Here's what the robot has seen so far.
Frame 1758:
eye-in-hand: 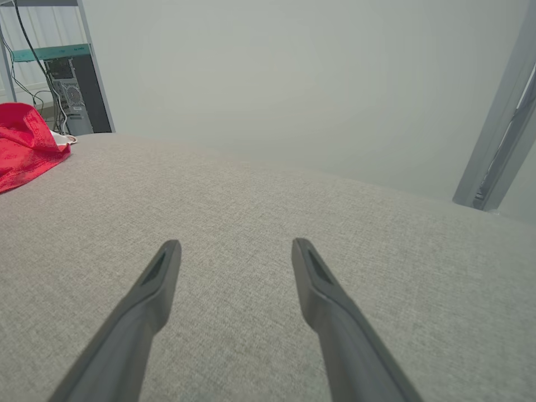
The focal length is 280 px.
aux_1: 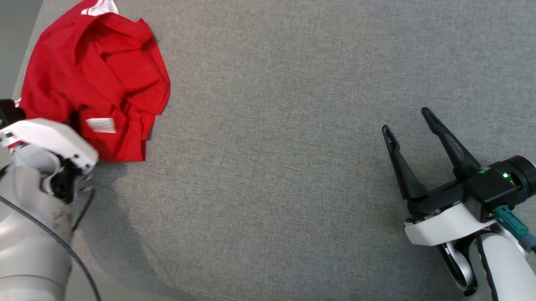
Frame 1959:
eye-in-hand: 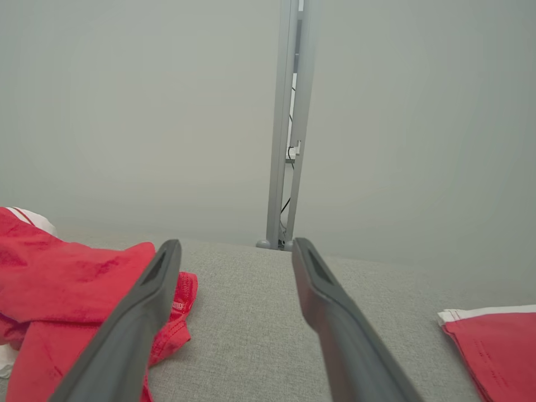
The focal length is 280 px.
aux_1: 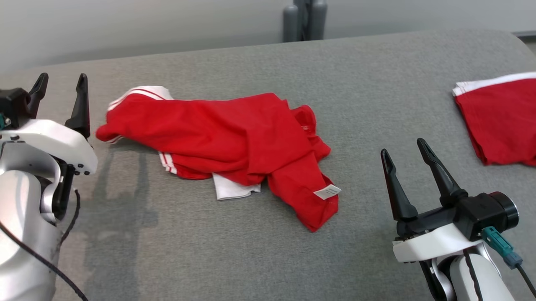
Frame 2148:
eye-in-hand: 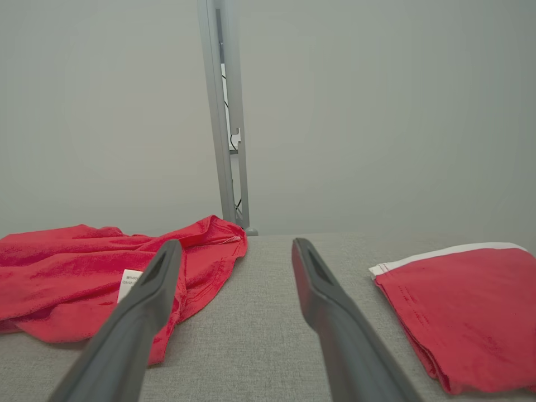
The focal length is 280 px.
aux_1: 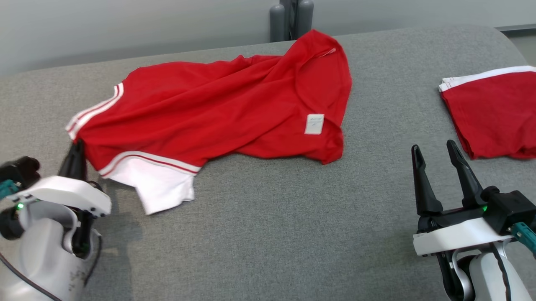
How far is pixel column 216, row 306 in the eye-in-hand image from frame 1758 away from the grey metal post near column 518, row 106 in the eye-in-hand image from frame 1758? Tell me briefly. Around 20.9 in, point to point.
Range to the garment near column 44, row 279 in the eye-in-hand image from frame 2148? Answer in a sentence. That's 10.2 in.
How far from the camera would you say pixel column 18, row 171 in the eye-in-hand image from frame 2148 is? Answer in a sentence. I'd estimate 24.3 in.
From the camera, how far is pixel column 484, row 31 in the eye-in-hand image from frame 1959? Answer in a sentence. Pixel column 484, row 31 in the eye-in-hand image from frame 1959 sits about 22.1 in away.
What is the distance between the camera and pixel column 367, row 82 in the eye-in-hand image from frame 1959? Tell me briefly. Depth: 23.8 in.
